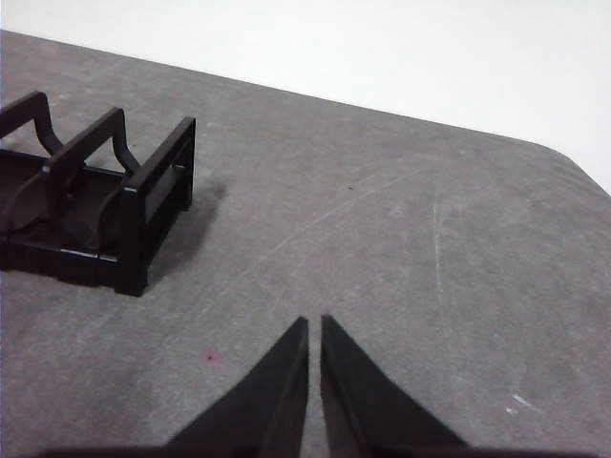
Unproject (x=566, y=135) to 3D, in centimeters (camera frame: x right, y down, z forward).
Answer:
(41.8, -15.3, 71.4)

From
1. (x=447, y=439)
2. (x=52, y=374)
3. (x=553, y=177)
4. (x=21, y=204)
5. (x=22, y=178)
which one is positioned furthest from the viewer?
(x=553, y=177)

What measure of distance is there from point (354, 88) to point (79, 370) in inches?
22.83

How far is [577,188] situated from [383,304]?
0.438m

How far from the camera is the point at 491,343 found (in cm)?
30.6

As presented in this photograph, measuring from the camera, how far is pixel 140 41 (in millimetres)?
662

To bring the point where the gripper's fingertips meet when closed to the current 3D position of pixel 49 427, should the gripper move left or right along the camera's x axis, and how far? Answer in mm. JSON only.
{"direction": "left", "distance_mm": 123}

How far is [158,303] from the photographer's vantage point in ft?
0.902

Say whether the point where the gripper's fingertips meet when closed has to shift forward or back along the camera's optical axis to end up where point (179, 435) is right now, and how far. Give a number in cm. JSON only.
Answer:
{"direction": "back", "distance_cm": 5.3}

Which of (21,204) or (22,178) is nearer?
(21,204)

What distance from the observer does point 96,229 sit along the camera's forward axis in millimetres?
279

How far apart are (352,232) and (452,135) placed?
0.381m

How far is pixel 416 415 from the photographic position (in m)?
0.073

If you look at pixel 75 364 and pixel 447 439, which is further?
pixel 75 364

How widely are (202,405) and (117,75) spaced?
1.695 feet

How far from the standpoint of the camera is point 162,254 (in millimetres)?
314

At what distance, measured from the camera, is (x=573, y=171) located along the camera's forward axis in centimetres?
65.9

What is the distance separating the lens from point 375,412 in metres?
0.074

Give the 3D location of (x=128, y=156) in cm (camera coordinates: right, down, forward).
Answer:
(-14.4, -5.6, 33.8)

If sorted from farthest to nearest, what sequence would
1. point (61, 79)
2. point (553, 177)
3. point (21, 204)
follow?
1. point (553, 177)
2. point (61, 79)
3. point (21, 204)

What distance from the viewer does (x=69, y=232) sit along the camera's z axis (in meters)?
0.260

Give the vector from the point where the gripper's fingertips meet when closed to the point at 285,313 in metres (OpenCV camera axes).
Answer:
(-0.019, 0.028, 0.167)

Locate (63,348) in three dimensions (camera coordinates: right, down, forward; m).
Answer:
(-0.136, 0.066, 0.235)

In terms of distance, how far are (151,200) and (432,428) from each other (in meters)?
0.249

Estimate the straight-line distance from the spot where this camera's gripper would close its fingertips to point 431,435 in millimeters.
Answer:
58

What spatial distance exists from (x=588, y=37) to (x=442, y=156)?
0.968 feet
